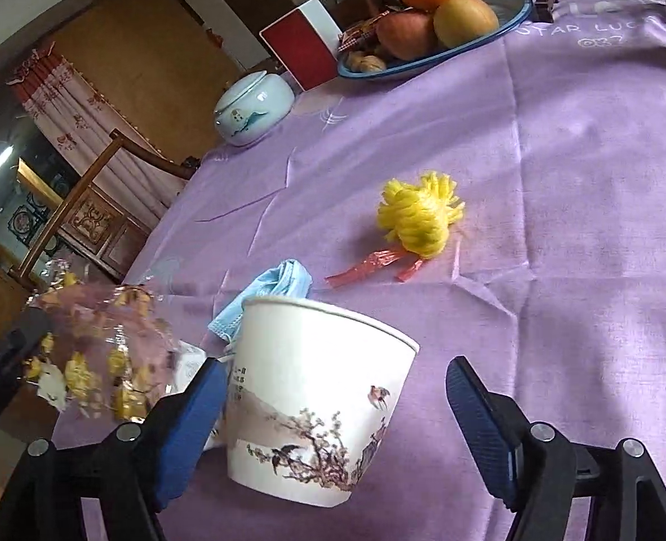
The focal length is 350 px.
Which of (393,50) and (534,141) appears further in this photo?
(393,50)

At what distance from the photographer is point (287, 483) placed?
10.1 centimetres

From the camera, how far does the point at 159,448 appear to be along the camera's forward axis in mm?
67

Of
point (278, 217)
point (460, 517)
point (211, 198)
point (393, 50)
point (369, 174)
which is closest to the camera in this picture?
point (460, 517)

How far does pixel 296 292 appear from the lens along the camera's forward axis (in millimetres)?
211

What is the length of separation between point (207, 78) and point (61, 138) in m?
1.155

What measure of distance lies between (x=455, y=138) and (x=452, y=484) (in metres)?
0.231

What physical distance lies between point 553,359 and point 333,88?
1.542 ft

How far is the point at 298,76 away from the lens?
0.529 meters

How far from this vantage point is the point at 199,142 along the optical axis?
2062 mm

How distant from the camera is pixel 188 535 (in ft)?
0.516

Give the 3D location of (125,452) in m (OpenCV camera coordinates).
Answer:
(-0.049, 0.043, 0.062)

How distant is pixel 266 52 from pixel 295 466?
271.9 centimetres

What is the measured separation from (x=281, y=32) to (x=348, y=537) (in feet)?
2.070

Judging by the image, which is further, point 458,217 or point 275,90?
point 275,90

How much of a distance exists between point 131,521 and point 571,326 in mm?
164

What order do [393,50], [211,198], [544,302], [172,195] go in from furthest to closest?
[172,195], [211,198], [393,50], [544,302]

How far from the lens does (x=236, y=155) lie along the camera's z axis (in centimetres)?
50.5

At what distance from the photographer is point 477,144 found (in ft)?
0.735

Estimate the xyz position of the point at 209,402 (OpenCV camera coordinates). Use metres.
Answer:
(-0.038, 0.040, 0.097)

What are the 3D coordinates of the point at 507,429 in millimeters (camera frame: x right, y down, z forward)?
(43, 39, 72)

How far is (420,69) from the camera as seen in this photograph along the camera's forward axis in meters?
0.342

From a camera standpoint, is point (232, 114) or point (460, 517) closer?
point (460, 517)
